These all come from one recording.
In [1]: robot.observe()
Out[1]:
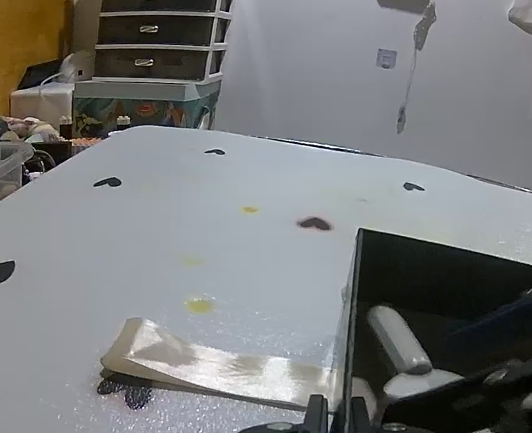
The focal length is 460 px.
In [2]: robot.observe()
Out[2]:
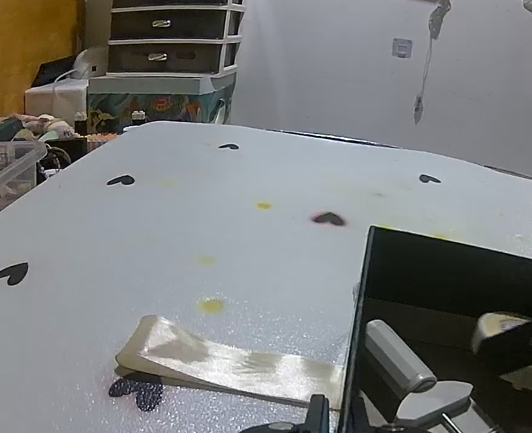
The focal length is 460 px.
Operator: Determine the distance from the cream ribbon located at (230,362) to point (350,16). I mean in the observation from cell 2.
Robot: ~1.229 m
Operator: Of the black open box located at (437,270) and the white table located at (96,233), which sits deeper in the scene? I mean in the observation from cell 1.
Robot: The white table
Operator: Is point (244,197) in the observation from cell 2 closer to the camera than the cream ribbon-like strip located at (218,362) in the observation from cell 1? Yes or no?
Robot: No
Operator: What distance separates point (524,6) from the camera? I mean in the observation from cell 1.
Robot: ~1.103 m
